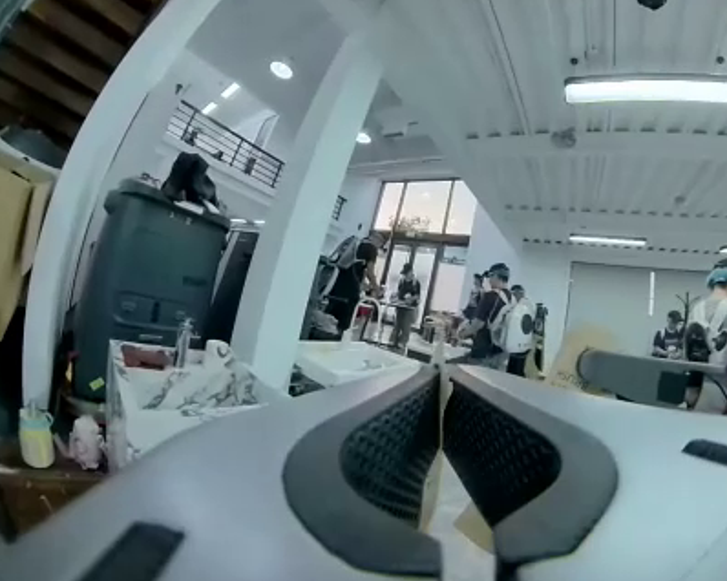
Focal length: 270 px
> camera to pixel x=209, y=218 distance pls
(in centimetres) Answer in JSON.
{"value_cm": 118.4}
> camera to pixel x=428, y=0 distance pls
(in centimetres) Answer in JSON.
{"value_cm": 107.9}
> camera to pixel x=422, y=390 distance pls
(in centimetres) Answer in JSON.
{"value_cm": 9.6}
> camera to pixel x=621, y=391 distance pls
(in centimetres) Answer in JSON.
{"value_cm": 13.1}
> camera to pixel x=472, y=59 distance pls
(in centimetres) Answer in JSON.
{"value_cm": 142.0}
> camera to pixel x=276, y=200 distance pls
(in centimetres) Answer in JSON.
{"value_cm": 130.7}
